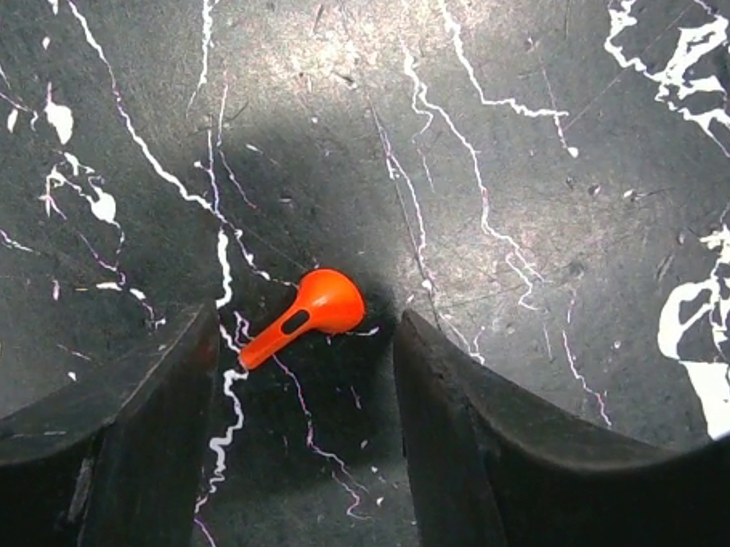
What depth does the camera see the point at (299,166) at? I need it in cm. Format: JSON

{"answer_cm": 14.7}

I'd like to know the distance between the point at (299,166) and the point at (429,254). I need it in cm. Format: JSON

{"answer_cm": 3.8}

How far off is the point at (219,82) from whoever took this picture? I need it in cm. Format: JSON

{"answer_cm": 14.1}

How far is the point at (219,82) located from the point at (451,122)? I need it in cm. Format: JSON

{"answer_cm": 5.5}

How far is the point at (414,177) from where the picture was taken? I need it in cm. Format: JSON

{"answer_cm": 15.2}

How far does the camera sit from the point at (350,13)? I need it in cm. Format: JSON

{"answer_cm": 14.2}

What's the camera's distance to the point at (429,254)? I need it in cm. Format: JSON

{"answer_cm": 15.6}

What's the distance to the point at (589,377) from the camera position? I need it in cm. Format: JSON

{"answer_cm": 16.9}

